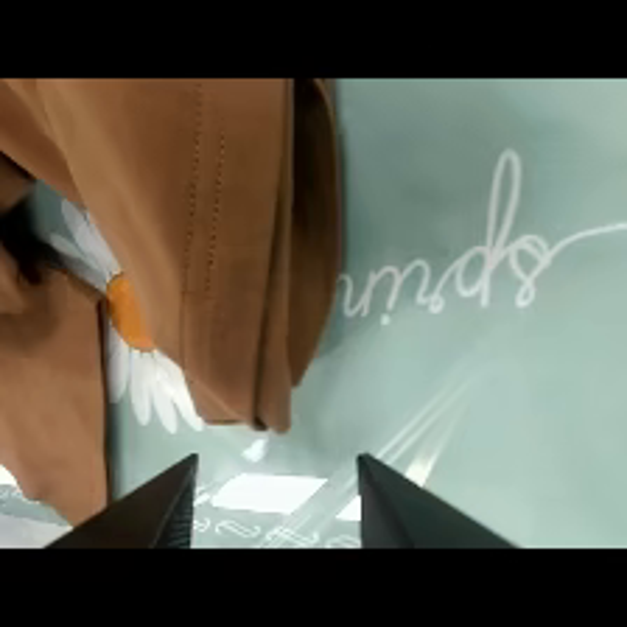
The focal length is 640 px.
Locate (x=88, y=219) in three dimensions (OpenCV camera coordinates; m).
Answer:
(-0.088, -0.062, 0.309)

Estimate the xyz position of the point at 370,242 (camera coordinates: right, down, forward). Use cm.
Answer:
(3.5, -3.8, 22.6)

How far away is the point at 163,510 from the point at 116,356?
19.7 centimetres

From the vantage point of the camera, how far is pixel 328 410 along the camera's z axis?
0.874 feet

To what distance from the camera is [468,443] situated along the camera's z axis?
0.23 metres

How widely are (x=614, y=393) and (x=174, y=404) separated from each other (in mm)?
200

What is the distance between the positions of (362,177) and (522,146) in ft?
0.17

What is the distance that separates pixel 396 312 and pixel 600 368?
0.223 ft

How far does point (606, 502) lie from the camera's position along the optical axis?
21.2 cm

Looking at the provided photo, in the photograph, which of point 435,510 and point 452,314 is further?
point 452,314

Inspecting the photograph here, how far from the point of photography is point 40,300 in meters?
0.34

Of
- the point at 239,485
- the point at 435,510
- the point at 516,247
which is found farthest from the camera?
the point at 239,485

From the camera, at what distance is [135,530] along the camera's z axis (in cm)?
13.8

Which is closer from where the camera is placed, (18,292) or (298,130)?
(298,130)

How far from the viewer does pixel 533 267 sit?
197 millimetres

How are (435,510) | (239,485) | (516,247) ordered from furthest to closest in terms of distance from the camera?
(239,485), (516,247), (435,510)

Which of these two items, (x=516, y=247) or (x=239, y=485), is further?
(x=239, y=485)

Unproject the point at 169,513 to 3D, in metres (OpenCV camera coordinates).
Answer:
(-0.025, 0.040, 0.157)

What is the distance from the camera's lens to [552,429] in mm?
213

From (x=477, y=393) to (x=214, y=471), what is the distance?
151 mm

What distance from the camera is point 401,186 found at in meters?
0.21

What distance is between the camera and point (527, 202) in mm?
191

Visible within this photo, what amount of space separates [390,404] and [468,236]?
0.07 m
